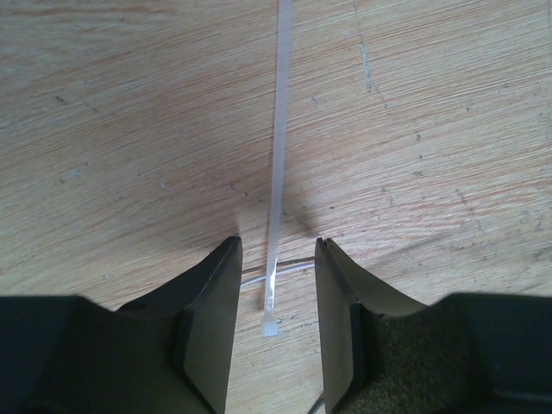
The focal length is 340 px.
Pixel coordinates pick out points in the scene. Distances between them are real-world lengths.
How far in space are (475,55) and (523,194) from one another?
0.077 meters

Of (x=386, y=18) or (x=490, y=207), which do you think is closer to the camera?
(x=386, y=18)

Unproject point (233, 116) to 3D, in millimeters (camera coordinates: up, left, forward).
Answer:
(36, 17, 131)

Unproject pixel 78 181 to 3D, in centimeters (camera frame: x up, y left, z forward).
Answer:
(1.0, 7.8, 13.1)

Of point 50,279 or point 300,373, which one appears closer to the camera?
point 50,279

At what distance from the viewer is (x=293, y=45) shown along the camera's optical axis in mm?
124

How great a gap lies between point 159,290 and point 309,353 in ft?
0.419

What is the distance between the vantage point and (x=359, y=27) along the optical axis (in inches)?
4.91

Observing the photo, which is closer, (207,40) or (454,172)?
(207,40)

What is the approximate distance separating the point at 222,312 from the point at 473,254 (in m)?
0.145

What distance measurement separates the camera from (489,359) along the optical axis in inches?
1.20

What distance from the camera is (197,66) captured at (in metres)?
0.122

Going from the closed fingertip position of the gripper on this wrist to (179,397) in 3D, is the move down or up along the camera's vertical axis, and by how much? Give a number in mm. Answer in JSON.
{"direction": "down", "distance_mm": 21}

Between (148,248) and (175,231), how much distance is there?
0.048ft

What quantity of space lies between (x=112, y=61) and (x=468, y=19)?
0.441 feet

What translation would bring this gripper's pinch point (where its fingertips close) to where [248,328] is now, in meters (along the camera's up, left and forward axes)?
(-0.044, 0.008, 0.025)

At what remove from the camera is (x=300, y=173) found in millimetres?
145

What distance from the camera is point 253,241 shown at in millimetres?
154

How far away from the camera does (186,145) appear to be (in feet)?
0.435

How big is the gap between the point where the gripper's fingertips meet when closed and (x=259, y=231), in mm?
8

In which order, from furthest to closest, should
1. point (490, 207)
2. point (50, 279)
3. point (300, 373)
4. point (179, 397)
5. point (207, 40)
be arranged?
point (300, 373), point (490, 207), point (50, 279), point (207, 40), point (179, 397)

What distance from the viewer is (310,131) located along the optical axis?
0.138 meters

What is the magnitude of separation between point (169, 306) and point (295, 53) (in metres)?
0.099

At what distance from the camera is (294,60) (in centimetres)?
12.6

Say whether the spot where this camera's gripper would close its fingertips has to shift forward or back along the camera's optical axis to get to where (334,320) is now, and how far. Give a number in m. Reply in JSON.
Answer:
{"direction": "back", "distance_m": 0.059}

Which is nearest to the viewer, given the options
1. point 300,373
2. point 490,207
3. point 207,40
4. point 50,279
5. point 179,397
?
point 179,397

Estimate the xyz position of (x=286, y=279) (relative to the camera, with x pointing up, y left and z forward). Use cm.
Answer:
(-3.5, -0.5, 16.6)
